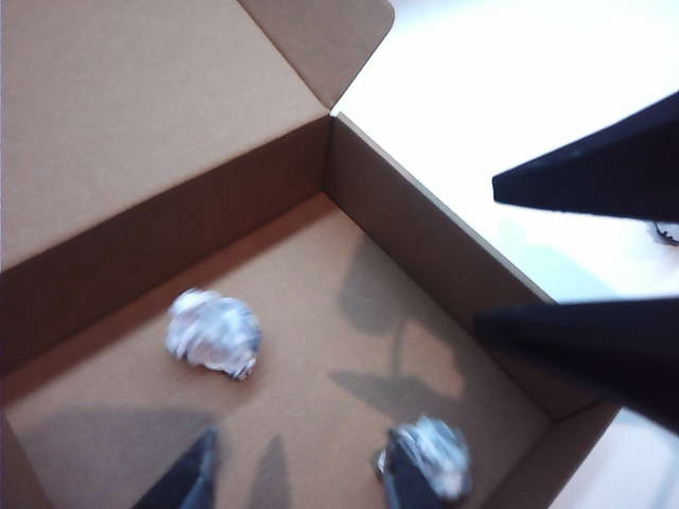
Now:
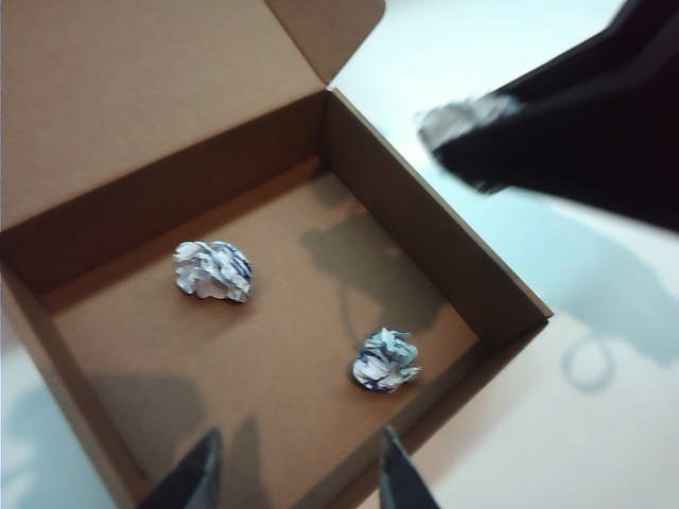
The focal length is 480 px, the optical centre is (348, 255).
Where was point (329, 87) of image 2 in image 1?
[333, 112]
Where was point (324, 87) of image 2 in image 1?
[327, 112]
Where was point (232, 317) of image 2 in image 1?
[231, 393]
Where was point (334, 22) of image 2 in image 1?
[335, 37]
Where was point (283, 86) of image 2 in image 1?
[279, 113]
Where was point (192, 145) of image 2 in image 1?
[171, 189]
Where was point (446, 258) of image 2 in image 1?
[487, 307]
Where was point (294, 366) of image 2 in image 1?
[307, 455]
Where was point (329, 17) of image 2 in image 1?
[329, 32]
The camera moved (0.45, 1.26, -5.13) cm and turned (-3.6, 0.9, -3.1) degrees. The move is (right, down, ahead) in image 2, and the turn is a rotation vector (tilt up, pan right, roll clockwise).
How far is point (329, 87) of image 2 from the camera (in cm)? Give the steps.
Match in image 1: (333, 112)
Lens distortion: small
Corrected for the turn = (333, 112) rotated by (3.6, -0.9, 3.1) degrees = (334, 78)
Parallax in y = 78 − 87 = -9 px, too small to triangulate
Depth by eye ≈ 30.4 cm
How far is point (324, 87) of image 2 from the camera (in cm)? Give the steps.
Match in image 1: (327, 112)
Lens distortion: small
Corrected for the turn = (327, 112) rotated by (3.6, -0.9, 3.1) degrees = (328, 77)
Parallax in y = 77 − 87 = -10 px
Pixels from centre = 77 − 255 = -178 px
Depth = (focal length × move down − pixels from centre × move ahead) / parallax = (480 × 1.26 − (-178) × (-5.13)) / (-10) = (604.8 − 913.14) / (-10) = -308.34 / (-10) = 30.8 cm
